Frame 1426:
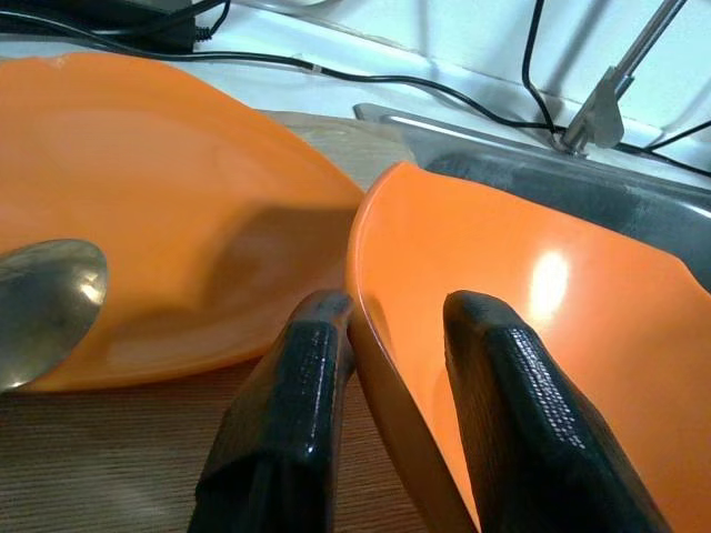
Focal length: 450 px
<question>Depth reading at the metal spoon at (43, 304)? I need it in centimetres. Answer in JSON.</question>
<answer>{"result_cm": 14.5}</answer>
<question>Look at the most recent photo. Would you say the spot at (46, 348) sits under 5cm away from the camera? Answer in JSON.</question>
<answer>{"result": false}</answer>
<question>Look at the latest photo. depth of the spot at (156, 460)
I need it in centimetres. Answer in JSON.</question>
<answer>{"result_cm": 12.9}</answer>
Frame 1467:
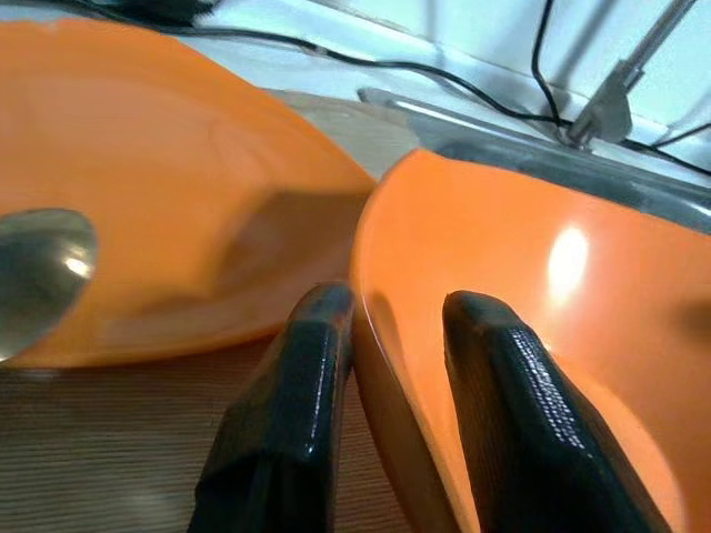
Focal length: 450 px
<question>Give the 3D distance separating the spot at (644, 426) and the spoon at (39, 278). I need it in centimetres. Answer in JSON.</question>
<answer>{"result_cm": 22.3}</answer>
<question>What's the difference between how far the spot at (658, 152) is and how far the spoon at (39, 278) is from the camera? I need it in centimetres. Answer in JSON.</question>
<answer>{"result_cm": 45.6}</answer>
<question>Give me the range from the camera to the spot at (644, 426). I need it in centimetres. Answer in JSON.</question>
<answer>{"result_cm": 18.0}</answer>
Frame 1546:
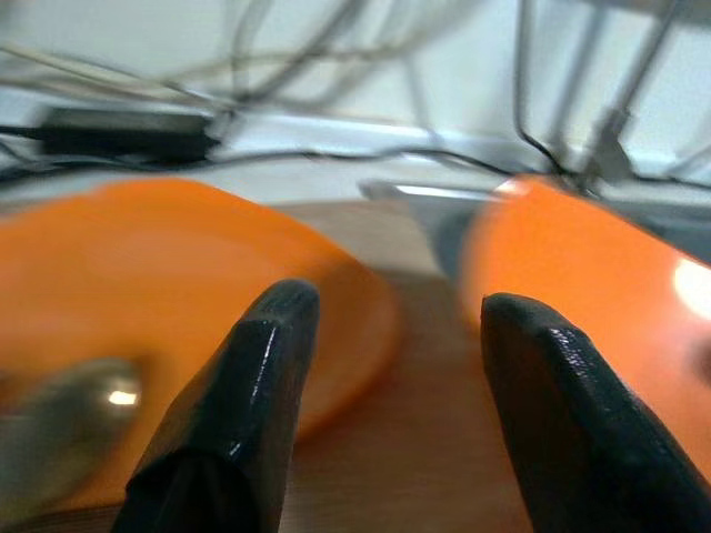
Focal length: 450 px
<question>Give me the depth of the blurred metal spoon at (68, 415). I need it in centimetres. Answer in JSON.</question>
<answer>{"result_cm": 16.3}</answer>
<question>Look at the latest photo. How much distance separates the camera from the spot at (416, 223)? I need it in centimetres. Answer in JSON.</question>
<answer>{"result_cm": 35.3}</answer>
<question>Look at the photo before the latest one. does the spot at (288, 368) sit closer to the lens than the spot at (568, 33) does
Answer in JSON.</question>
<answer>{"result": true}</answer>
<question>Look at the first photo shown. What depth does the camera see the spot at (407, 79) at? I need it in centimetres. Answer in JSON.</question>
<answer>{"result_cm": 46.5}</answer>
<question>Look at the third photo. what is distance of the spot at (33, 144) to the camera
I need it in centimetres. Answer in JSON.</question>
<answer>{"result_cm": 36.1}</answer>
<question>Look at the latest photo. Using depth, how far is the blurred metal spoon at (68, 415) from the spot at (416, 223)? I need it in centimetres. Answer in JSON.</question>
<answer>{"result_cm": 25.7}</answer>
